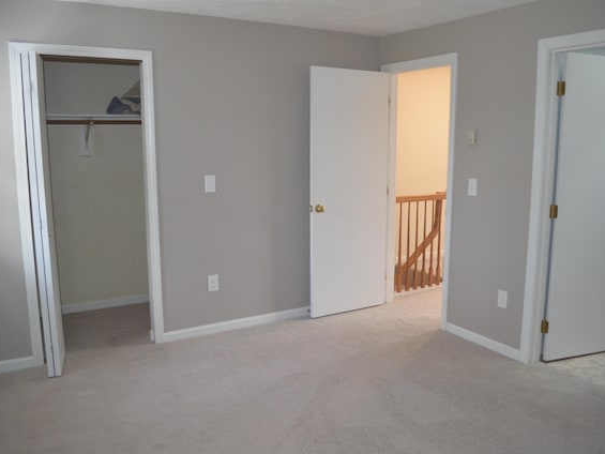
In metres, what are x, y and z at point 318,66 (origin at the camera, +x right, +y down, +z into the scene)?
(0.13, -1.25, 4.12)

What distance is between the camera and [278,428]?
2716mm

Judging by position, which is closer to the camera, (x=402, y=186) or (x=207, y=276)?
(x=207, y=276)

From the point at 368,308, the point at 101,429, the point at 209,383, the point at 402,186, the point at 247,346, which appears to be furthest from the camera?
the point at 402,186

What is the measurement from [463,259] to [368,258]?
35.3 inches

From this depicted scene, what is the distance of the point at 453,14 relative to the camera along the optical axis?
3.56 meters

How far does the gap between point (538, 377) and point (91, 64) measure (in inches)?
163

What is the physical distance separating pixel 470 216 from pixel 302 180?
1.36m

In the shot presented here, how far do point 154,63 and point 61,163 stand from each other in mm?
1457

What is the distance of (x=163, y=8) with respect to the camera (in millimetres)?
3489

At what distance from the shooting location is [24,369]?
11.4ft

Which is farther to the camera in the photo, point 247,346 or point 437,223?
point 437,223

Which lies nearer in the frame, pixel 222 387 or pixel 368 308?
pixel 222 387

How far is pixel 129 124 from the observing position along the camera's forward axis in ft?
15.4

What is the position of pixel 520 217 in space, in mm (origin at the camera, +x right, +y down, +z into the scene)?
(1433, -60, 3428)

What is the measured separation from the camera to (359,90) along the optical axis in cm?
427

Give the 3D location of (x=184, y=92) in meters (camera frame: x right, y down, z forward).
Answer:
(-0.83, -0.95, 3.75)

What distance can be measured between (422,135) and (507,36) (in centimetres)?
274

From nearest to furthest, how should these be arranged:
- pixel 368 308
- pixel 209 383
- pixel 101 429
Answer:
pixel 101 429
pixel 209 383
pixel 368 308

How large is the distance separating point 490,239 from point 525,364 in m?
0.86

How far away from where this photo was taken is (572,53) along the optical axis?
3173 mm

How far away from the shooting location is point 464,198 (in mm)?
3838

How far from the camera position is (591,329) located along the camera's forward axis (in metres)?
3.55
